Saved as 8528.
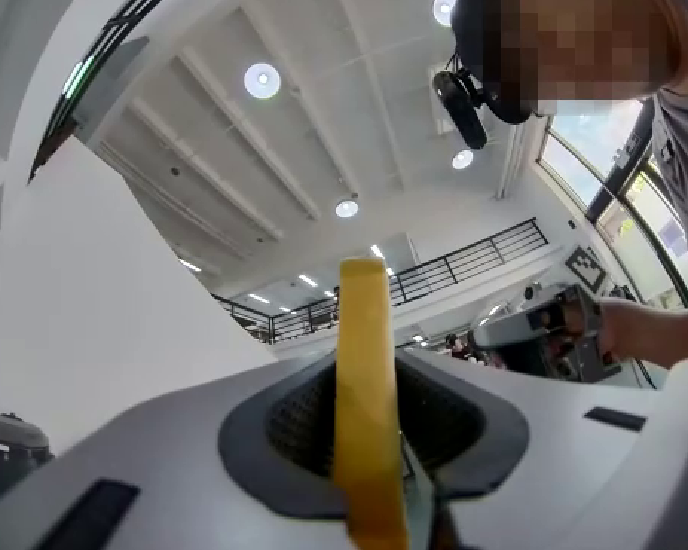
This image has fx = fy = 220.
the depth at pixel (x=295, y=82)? 3.38 metres.
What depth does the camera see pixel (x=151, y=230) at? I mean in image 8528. 2.32 metres.
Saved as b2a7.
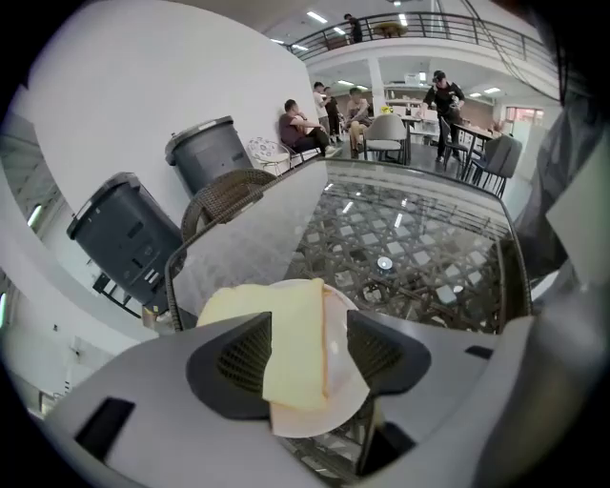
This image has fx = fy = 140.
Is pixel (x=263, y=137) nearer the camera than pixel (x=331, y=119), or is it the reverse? Pixel (x=263, y=137).
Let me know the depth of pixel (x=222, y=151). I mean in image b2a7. 0.89 metres.
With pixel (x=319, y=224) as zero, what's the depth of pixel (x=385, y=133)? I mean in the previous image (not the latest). -2.57 metres.
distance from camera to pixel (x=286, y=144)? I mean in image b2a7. 1.96 metres.
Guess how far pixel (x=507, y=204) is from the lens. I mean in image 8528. 5.10 metres.
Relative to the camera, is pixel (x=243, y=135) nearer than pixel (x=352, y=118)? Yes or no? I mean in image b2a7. Yes.
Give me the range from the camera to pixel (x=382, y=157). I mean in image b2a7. 2.16 metres.
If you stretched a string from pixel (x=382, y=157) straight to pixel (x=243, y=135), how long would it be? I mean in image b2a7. 2.26 metres.
